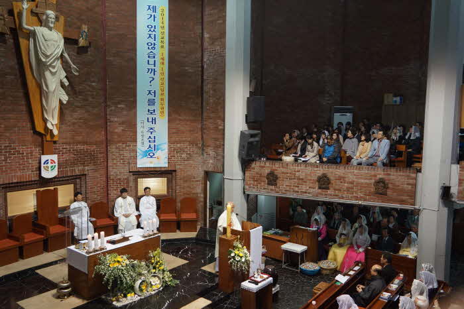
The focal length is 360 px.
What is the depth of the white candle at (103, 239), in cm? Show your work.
Opposite edges: (102, 231), (103, 248)
Actual size ≈ 36.5 cm
Size in the image = √((103 − 102)² + (248 − 231)²) = 17 px
Depth = focal length × actual size / size in the image = 360 × 36.5 / 17 = 772.9 cm
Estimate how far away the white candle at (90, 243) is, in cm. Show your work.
Opposite edges: (90, 234), (90, 252)
Actual size ≈ 36.1 cm
Size in the image = 252 − 234 = 18 px
Depth = focal length × actual size / size in the image = 360 × 36.1 / 18 = 722.0 cm
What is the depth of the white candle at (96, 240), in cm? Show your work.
Opposite edges: (96, 232), (96, 249)
Actual size ≈ 35.5 cm
Size in the image = 249 − 232 = 17 px
Depth = focal length × actual size / size in the image = 360 × 35.5 / 17 = 751.8 cm
